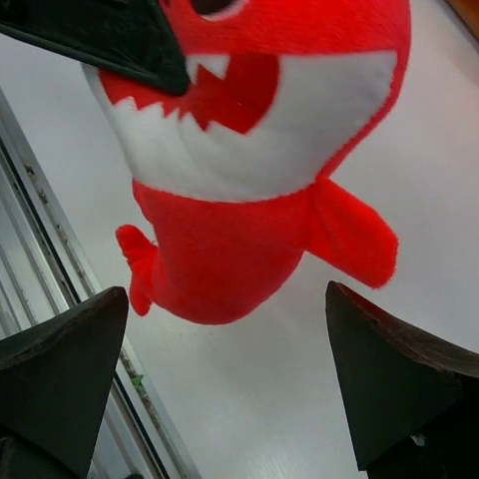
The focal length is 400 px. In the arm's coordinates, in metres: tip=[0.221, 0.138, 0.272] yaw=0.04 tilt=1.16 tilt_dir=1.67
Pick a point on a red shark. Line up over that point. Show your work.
Red shark: pixel (295, 79)
Going straight down, the gripper lands at: (237, 303)
Gap right in the image: about 0.029 m
Gap up in the image: about 0.050 m
Image right, in the arm's axes = (cos(yaw), sin(yaw)) = (cos(0.04), sin(0.04)) = (0.999, 0.040)
Image up, in the arm's axes = (-sin(yaw), cos(yaw)) = (-0.040, 0.999)
Move = gap right * image right + gap up * image up = 0.029 * (0.999, 0.040) + 0.050 * (-0.040, 0.999) = (0.027, 0.051) m
Goal = tip + move = (0.221, 0.138) + (0.027, 0.051) = (0.248, 0.189) m
Distance to move = sqrt(0.027^2 + 0.051^2) = 0.058 m
Lined up before the move (within 0.02 m)? 0.058 >= 0.02, so no
